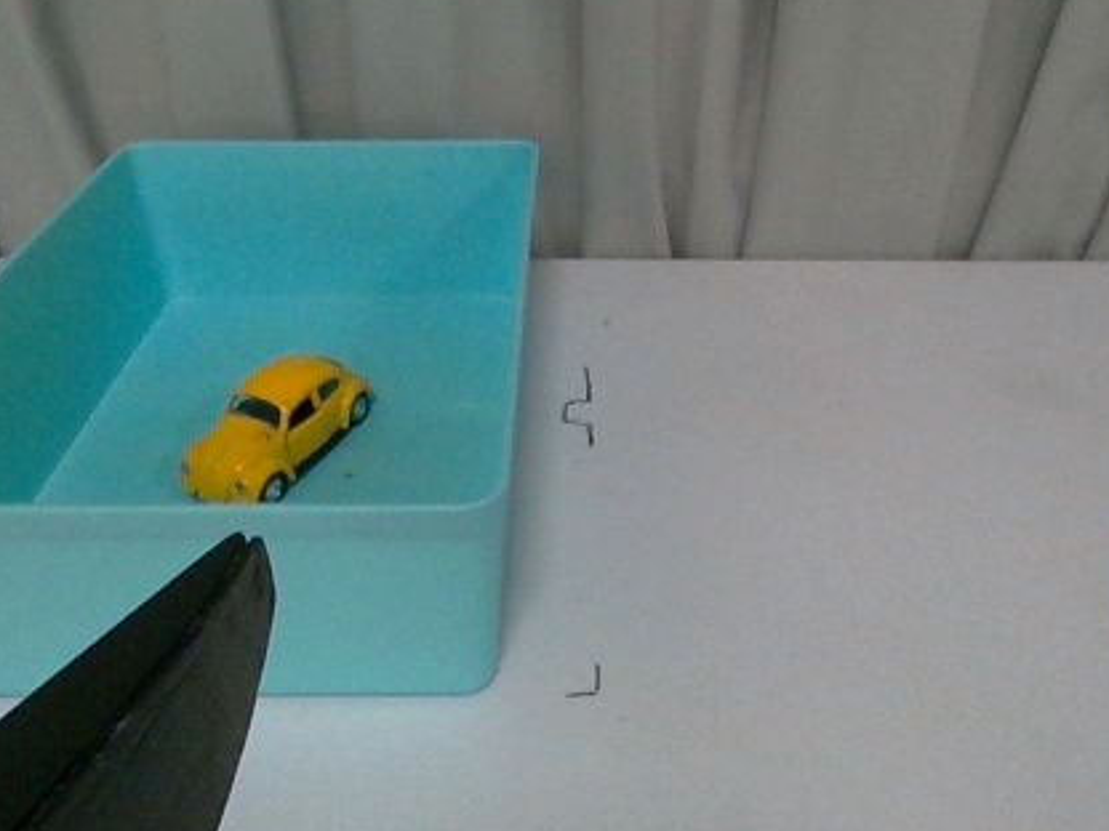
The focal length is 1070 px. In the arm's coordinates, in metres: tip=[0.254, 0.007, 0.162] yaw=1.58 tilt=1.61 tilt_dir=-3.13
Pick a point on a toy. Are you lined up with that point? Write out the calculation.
Toy: at (275, 427)
Spot straight below the gripper: below the picture
Gap right in the picture ≈ -0.136 m
Gap up in the picture ≈ 0.301 m
Picture right, in the arm's axes = (cos(yaw), sin(yaw)) = (cos(1.58), sin(1.58)) = (-0.009, 1.000)
Picture up, in the arm's axes = (-sin(yaw), cos(yaw)) = (-1.000, -0.009)
Move = gap right × picture right + gap up × picture up = -0.136 × (-0.009, 1.000) + 0.301 × (-1.000, -0.009) = (-0.300, -0.139) m
Goal = tip + move = (0.254, 0.007) + (-0.300, -0.139) = (-0.046, -0.132) m
Distance to move = √((-0.300)² + (-0.139)²) = 0.331 m
Lined up (within 0.02 m)? 0.331 ≥ 0.02, so no
